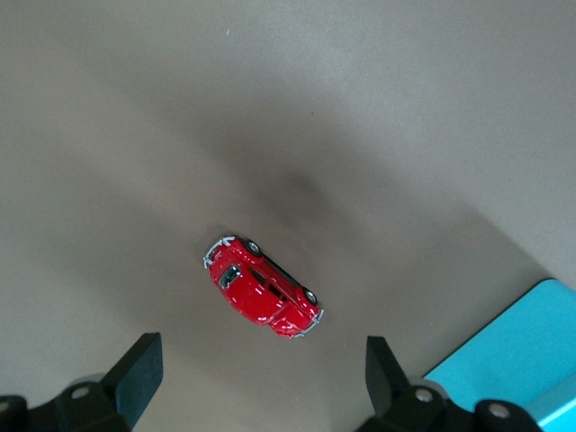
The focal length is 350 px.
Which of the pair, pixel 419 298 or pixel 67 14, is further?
pixel 419 298

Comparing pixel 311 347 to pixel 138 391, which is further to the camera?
pixel 311 347

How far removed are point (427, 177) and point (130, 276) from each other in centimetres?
27.8

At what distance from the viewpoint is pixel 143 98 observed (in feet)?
0.88

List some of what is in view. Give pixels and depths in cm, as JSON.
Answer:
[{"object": "blue box", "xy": [513, 360], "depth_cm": 27.5}, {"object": "red beetle toy", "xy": [264, 286], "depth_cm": 28.4}]

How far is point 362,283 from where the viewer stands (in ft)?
1.03

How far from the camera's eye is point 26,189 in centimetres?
29.9

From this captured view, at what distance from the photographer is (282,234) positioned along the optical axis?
302 millimetres

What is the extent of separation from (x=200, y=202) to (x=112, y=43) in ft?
0.44

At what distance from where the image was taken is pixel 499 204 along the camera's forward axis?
28.1cm

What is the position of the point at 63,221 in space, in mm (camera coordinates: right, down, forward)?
(-203, 4, 308)

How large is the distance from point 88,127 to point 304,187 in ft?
0.59

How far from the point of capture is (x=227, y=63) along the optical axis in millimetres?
255

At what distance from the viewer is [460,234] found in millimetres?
292

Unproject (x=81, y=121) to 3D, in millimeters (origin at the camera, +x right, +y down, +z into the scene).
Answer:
(-167, -77, 276)

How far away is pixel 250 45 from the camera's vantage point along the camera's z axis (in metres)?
0.25

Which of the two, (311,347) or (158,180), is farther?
(311,347)

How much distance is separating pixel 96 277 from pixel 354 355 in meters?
0.26
